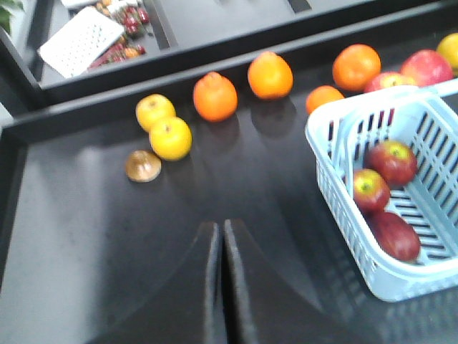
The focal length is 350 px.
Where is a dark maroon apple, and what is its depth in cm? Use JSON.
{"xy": [391, 158], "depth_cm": 54.2}
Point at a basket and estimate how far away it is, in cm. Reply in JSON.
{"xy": [411, 115], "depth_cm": 54.7}
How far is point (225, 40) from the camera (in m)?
0.85
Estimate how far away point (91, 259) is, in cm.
59.4
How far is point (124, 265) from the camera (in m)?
0.58
